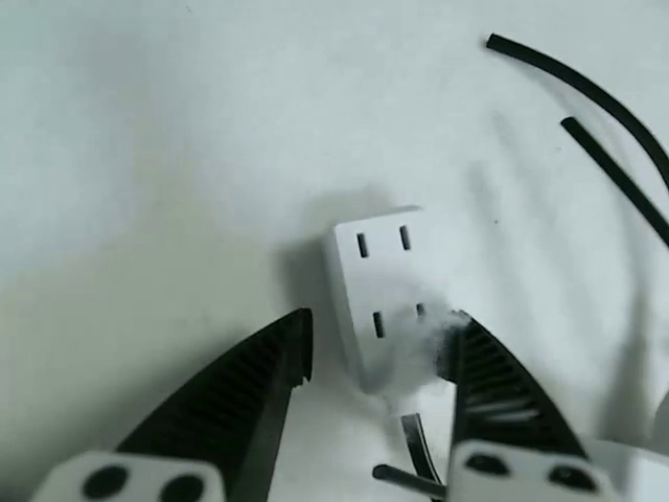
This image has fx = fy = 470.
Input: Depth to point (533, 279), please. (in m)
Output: 0.155 metres
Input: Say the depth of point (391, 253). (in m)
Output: 0.134 metres
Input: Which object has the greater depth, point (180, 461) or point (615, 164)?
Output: point (615, 164)
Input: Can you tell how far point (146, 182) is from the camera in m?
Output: 0.150 metres
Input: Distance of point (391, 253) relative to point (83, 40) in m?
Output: 0.125 metres
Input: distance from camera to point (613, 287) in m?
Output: 0.157 metres
